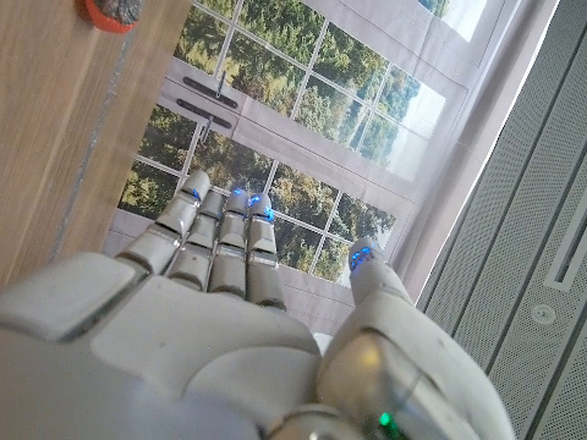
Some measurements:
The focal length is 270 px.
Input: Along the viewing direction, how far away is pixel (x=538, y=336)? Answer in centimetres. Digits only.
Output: 113.3
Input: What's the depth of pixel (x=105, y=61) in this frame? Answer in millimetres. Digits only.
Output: 299
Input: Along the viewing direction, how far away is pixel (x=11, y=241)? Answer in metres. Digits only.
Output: 0.241
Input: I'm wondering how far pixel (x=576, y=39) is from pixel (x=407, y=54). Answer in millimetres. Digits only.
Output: 1292
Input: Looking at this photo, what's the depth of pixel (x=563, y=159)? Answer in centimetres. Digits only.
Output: 128.9
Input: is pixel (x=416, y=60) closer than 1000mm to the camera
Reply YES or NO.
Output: YES
